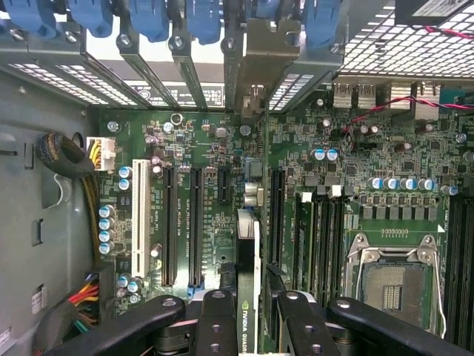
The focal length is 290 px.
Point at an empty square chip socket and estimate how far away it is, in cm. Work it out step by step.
Position in the image: (392, 285)
Edges: (345, 281), (440, 283)
Size in the image = √((440 − 345)² + (283 − 281)²) = 95 px
Physical size ≈ 7.6 cm
Distance from the camera = focal length × physical size / size in the image = 290 × 7.6 / 95 = 23.2 cm
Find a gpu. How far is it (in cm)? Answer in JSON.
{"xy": [249, 252], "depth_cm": 13.6}
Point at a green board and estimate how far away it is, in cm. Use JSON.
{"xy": [214, 148], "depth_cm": 22.3}
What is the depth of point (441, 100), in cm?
21.7
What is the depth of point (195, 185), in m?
0.22
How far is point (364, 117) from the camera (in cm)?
22.1
